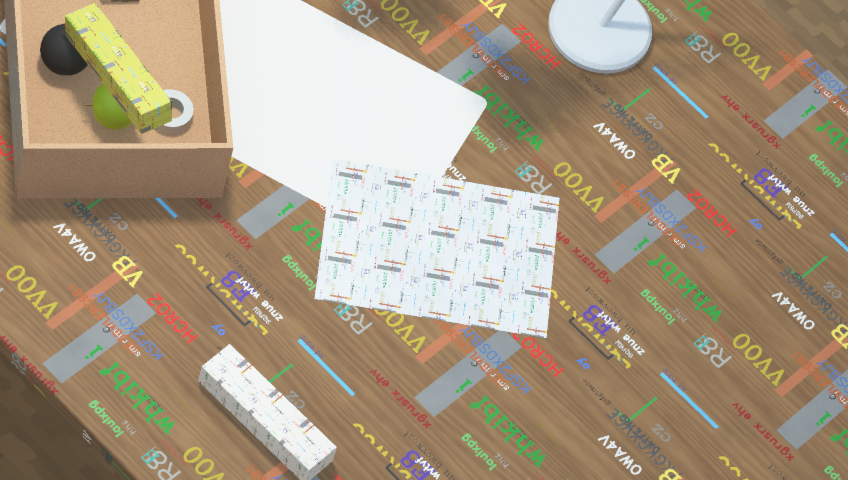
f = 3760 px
(1) What is the depth value of the ball at (60, 53), in meters? Leave out the unit.
Solution: 4.76
(2) How far away from the viewer does the box at (118, 68) sit, in meters? Leave out the unit.
Solution: 4.68
(3) What is the distance between the camera and the spot at pixel (499, 325), in meters? Leave out the unit.
Solution: 4.74
(4) What is the distance between the camera and the spot at pixel (253, 416), in meters? Leave out the unit.
Solution: 4.57
(5) What distance separates the spot at pixel (132, 105) from the camera, in meters? Leave out the unit.
Solution: 4.65
(6) For this image, determine the depth of the spot at pixel (417, 263). Answer in meters. Leave out the unit.
Solution: 4.77
(7) Say how far the box at (118, 68) is from the spot at pixel (499, 325). Answer in meters. Leave out the unit.
Solution: 0.58
